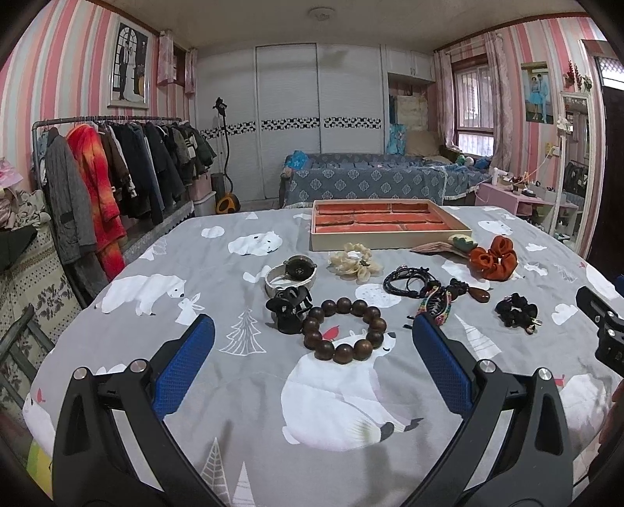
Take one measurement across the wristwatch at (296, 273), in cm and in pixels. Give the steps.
Real span: about 7.7 cm
Endpoints: (265, 280), (316, 270)
Span in pixels = sqrt((316 - 265)^2 + (280 - 270)^2) = 52 px
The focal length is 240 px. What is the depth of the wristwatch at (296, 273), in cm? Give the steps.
Distance = focal length * real span / span in pixels = 240 * 7.7 / 52 = 35.5 cm
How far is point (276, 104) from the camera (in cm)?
313.7
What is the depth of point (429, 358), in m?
0.087
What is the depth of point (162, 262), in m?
0.411
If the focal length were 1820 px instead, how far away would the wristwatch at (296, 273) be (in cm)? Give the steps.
Distance = focal length * real span / span in pixels = 1820 * 7.7 / 52 = 269.5 cm
